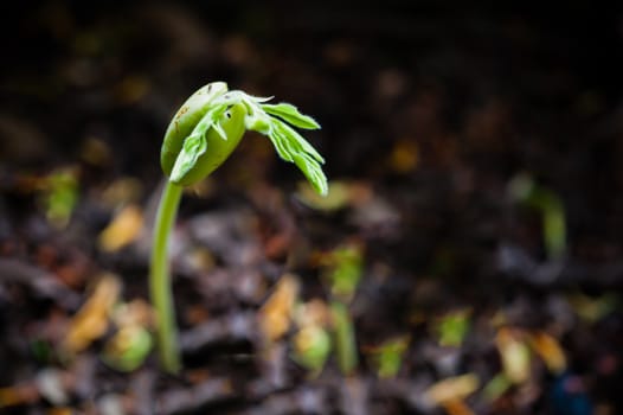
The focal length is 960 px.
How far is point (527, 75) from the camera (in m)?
0.35
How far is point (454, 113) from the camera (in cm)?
33.6
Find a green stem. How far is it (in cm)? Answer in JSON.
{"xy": [164, 280], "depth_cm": 24.2}
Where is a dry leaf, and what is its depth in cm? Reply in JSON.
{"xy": [280, 308], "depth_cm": 27.0}
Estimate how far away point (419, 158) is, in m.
0.32
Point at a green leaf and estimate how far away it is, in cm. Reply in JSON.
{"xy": [299, 154], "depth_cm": 20.5}
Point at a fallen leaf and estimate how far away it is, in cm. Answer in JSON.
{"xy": [453, 389], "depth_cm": 26.2}
